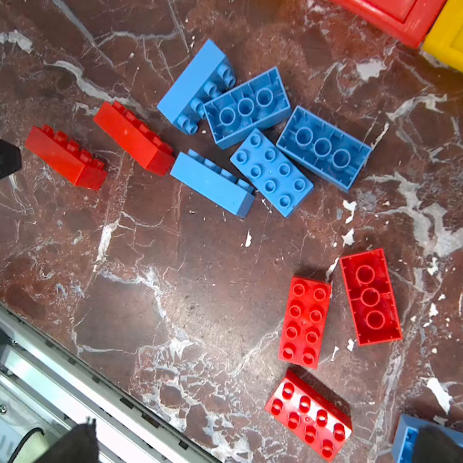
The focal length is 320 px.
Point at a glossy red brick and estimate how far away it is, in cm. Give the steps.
Position in the image: (311, 417)
Edge pixels: (295, 433), (324, 398)
Size in pixels = √((324 - 295)² + (433 - 398)²) = 45 px
Physical size ≈ 3.5 cm
Depth = focal length × physical size / size in pixels = 320 × 3.5 / 45 = 24.9 cm
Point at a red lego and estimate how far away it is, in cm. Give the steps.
Position in the image: (365, 272)
Edge pixels: (349, 303), (393, 293)
Size in pixels = √((393 - 349)² + (303 - 293)²) = 45 px
Physical size ≈ 3.3 cm
Depth = focal length × physical size / size in pixels = 320 × 3.3 / 45 = 23.5 cm
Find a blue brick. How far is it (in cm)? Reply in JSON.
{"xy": [206, 77], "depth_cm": 24.9}
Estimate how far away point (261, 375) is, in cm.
28.3
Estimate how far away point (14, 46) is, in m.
0.325
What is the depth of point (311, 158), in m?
0.252
